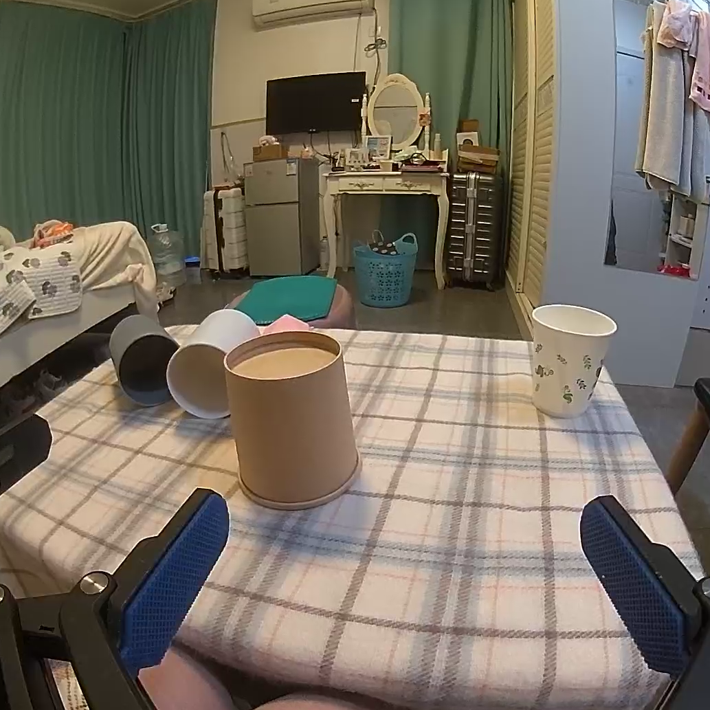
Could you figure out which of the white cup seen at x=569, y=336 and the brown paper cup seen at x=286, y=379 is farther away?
the white cup

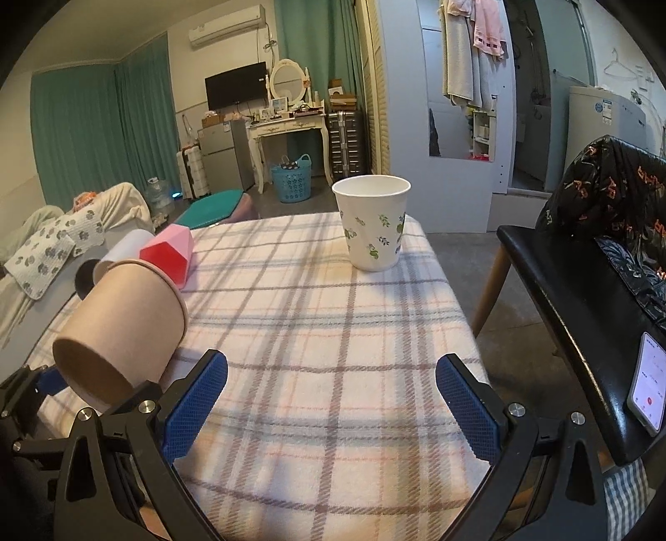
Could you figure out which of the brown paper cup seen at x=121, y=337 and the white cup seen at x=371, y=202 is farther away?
the white cup

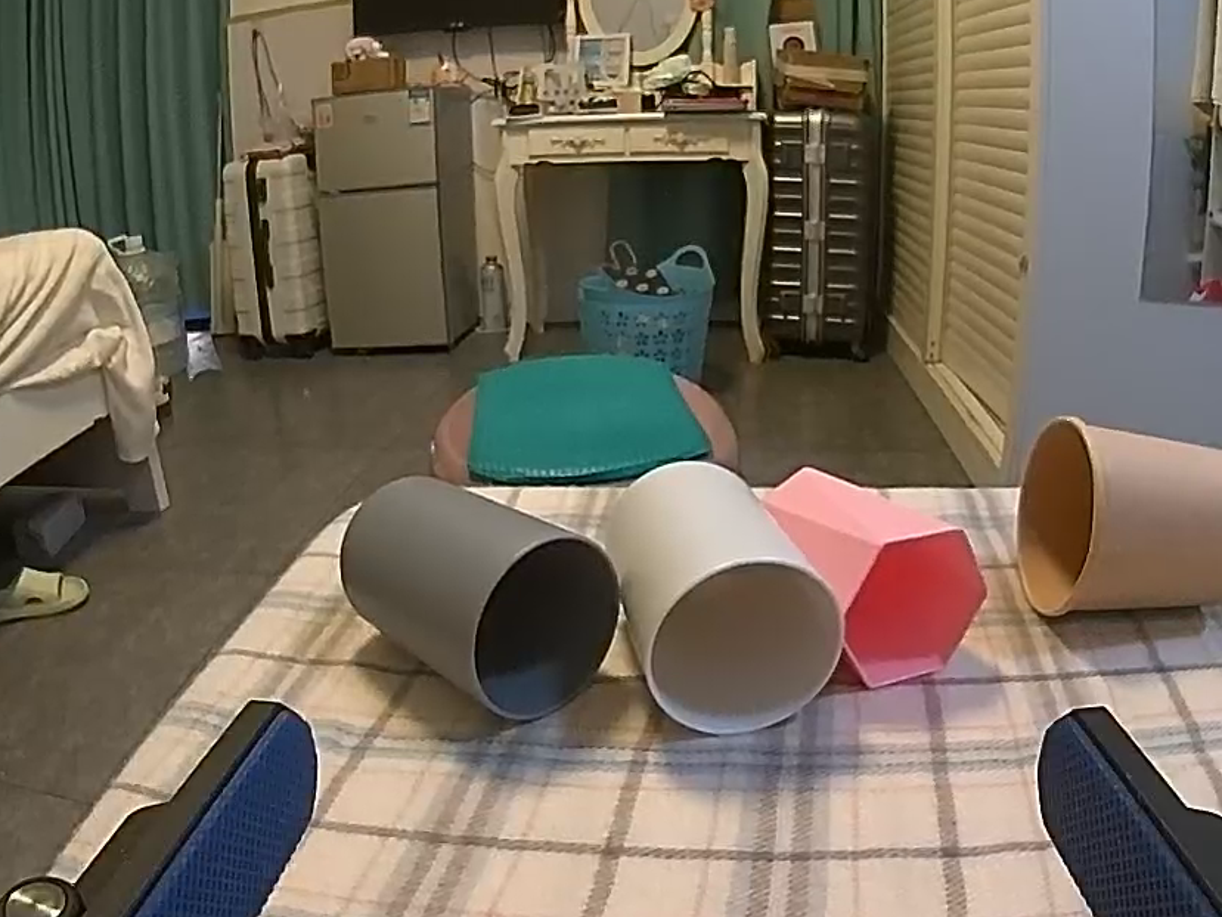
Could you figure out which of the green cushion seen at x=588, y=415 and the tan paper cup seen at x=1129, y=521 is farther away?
the green cushion

